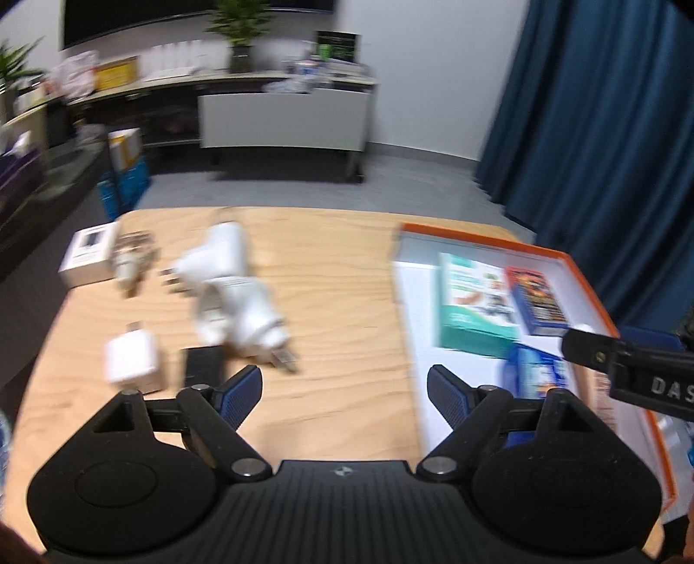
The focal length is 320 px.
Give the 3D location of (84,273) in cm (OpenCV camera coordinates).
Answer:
(-27.2, -2.5, 25.5)

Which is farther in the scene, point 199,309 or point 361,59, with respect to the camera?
point 361,59

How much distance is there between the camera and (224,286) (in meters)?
0.210

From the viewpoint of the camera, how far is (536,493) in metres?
0.045

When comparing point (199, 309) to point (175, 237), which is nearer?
point (199, 309)

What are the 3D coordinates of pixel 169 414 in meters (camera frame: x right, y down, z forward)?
(-0.055, 0.037, 0.086)

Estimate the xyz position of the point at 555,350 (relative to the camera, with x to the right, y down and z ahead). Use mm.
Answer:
(222, 57, 291)

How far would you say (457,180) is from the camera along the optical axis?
159.4 centimetres

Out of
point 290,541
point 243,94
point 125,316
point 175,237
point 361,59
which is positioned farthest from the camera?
point 361,59

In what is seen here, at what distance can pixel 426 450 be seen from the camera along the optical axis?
0.681 ft

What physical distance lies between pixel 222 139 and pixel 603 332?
1.211 meters

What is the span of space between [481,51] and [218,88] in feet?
4.164

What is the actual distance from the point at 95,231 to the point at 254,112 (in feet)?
2.932

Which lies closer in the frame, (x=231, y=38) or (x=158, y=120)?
(x=231, y=38)

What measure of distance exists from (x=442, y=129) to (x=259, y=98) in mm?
1050

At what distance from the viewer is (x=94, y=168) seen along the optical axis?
1.147 ft

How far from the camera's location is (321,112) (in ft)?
3.334

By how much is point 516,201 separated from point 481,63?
75.9 cm

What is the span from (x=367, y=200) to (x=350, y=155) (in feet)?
0.707

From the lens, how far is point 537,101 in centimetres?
108.2

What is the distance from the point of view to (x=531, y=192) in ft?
4.116

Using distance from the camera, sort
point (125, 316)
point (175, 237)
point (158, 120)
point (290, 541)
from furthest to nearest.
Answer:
point (158, 120) → point (175, 237) → point (125, 316) → point (290, 541)

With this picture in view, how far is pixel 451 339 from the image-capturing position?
10.41 inches
